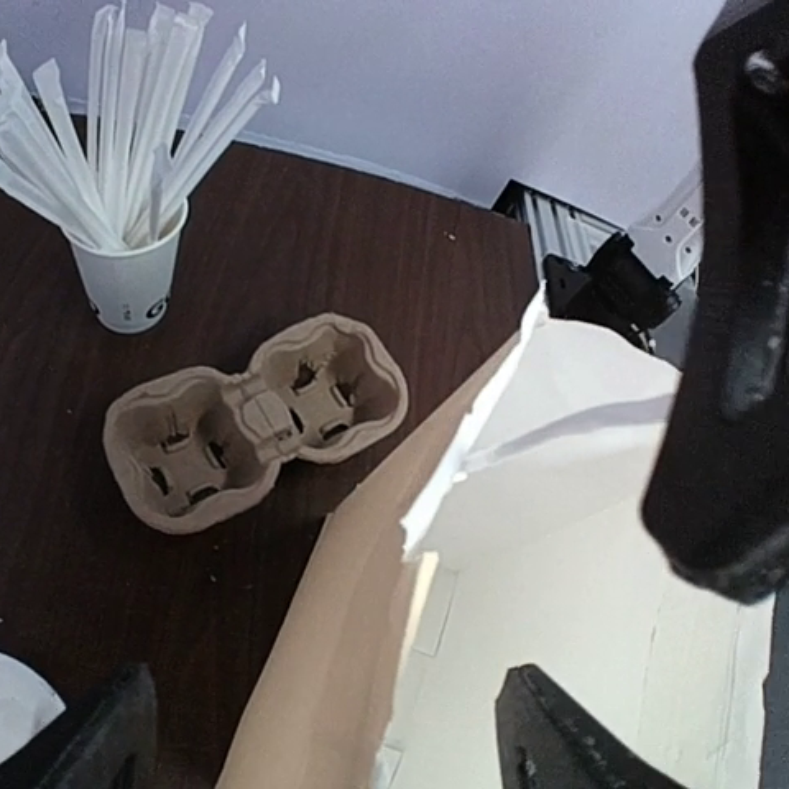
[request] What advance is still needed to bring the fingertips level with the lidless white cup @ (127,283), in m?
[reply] 0.296 metres
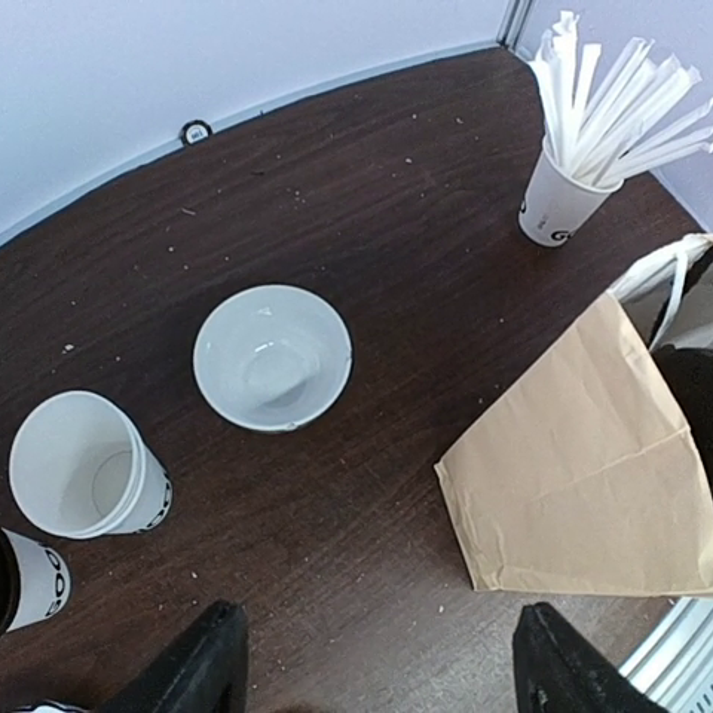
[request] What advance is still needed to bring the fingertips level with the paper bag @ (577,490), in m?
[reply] 0.104 metres
